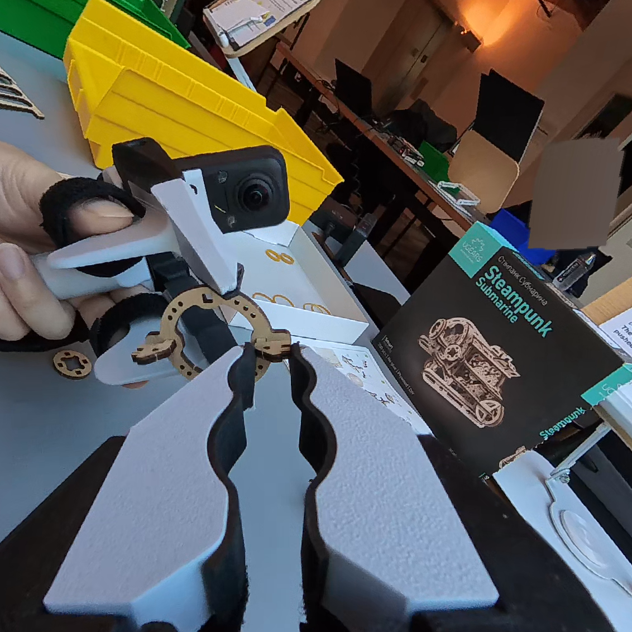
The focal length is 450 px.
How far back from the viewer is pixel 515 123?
6.538ft

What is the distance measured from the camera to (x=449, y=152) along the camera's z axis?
348.9 cm

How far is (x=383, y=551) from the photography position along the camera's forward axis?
0.067 meters

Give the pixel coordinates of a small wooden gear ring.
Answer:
(71, 364)

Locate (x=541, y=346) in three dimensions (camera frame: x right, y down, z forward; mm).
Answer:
(193, 34, 409)

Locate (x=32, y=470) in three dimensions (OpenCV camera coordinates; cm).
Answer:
(-14.0, 7.7, 20.0)

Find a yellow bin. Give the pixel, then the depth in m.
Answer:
[185, 105], 0.465 m

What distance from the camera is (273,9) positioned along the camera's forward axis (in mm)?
1087

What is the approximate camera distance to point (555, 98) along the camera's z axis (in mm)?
5012

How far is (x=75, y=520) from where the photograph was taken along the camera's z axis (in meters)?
0.068

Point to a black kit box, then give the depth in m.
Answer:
(498, 360), 0.433 m

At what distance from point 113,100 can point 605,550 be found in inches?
26.72

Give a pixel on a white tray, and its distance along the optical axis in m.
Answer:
(324,323), 0.460 m

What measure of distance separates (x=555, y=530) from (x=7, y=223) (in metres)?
0.539

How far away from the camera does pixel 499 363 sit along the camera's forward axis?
0.431 metres

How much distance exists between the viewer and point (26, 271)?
189mm
